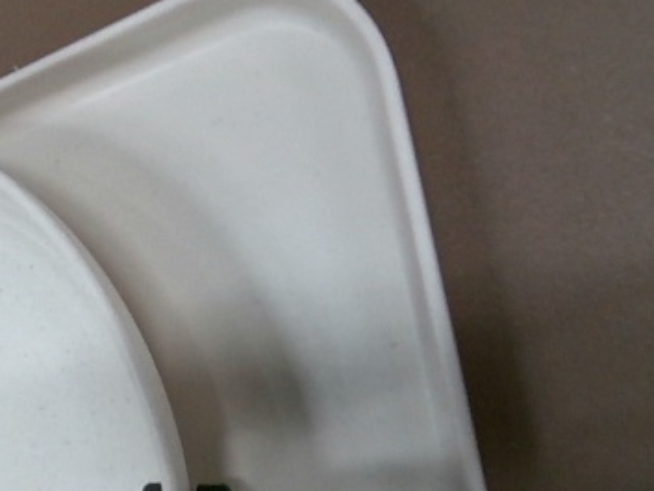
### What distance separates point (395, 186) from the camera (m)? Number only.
0.148

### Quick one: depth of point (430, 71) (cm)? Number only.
15.0

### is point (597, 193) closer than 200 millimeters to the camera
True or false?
True

